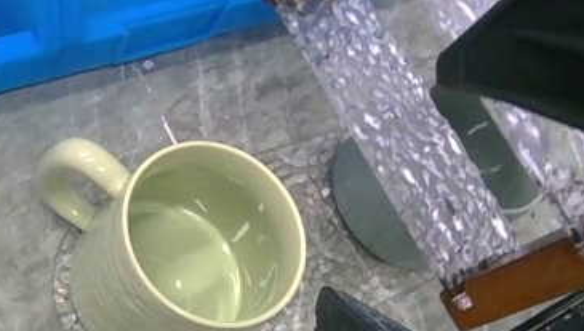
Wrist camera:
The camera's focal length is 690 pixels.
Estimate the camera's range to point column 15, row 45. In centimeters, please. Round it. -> 34 cm.
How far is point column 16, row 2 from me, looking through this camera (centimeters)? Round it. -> It's about 35 cm away.
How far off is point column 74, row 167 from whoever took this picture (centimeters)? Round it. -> Its depth is about 31 cm.
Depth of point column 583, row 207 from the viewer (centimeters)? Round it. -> Point column 583, row 207 sits about 27 cm away.
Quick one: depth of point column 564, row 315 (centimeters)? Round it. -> The camera is 52 cm from point column 564, row 315.
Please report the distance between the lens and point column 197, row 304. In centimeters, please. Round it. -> Depth: 38 cm.
